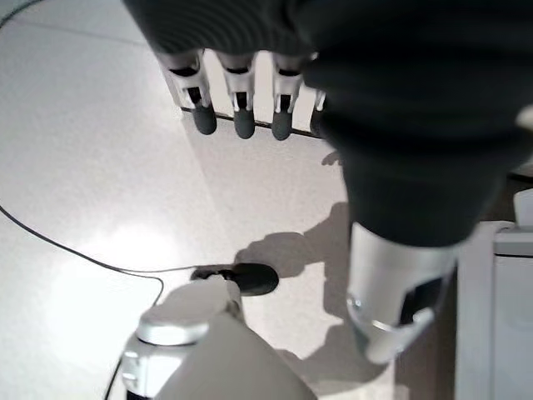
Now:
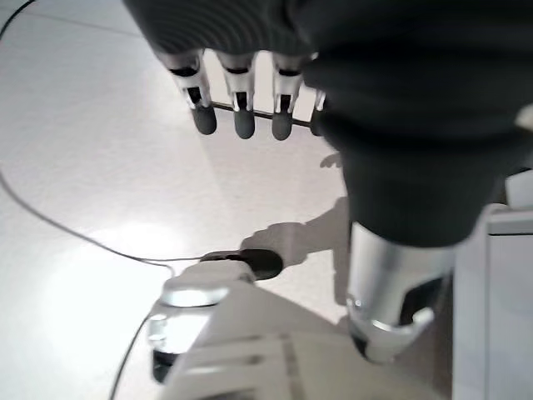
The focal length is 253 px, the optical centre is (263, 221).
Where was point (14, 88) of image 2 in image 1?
[4, 97]
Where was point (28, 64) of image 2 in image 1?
[19, 73]
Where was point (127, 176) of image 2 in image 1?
[118, 186]
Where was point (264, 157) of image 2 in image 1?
[259, 166]
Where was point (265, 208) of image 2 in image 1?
[260, 219]
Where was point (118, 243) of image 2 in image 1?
[107, 257]
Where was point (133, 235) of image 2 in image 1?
[123, 248]
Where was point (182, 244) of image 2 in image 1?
[174, 258]
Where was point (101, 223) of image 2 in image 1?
[89, 236]
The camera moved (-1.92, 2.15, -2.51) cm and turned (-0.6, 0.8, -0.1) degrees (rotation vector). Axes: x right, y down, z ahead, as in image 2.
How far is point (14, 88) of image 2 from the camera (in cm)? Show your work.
In image 1: (4, 97)
Lens distortion: small
With the camera's turn undone = (4, 97) rotated by (0.6, -0.8, 0.1) degrees = (-5, 91)
Shift in x = -5 − 14 = -19 px
Pixels from centre = -5 − 263 = -268 px
Depth = (focal length × move right − pixels from centre × move ahead) / shift = (253 × (-1.92) − (-268) × (-2.51)) / (-19) = (-485.76 − 672.68) / (-19) = -1158.44 / (-19) = 61.0 cm
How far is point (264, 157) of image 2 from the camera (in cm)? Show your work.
In image 1: (259, 166)
Lens distortion: small
With the camera's turn undone = (259, 166) rotated by (0.6, -0.8, 0.1) degrees = (256, 163)
Shift in x = 256 − 264 = -8 px, too small to triangulate
Depth by eye ≈ 64.3 cm
